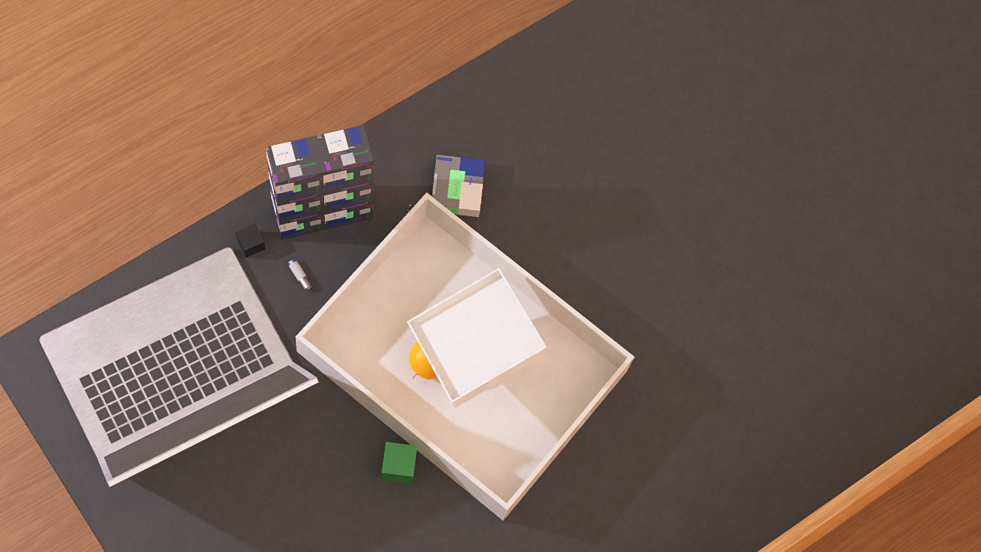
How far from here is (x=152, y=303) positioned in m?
2.709

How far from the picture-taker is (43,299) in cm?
341.5

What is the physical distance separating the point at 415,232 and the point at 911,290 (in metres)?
0.778

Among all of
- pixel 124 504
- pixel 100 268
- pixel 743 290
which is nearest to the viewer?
pixel 124 504

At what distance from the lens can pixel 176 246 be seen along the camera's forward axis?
2754mm

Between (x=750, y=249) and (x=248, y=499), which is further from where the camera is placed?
(x=750, y=249)

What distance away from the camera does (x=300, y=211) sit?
8.790 feet

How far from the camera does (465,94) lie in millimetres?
2873

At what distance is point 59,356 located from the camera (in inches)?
105.20

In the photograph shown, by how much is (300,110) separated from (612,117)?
2.982 ft

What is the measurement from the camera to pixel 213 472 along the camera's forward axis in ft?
8.673

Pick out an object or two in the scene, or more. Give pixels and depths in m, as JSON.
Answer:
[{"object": "battery", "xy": [300, 274], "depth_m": 2.739}, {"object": "tray", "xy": [477, 337], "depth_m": 2.645}]

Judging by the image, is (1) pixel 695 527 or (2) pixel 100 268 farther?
(2) pixel 100 268

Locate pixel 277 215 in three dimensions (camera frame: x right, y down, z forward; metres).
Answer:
(-0.318, -0.090, 2.698)

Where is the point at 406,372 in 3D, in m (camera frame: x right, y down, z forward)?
(-0.126, 0.146, 2.712)

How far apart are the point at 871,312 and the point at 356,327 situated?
796mm

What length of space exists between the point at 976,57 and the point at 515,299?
2.978 feet

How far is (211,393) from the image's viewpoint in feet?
8.757
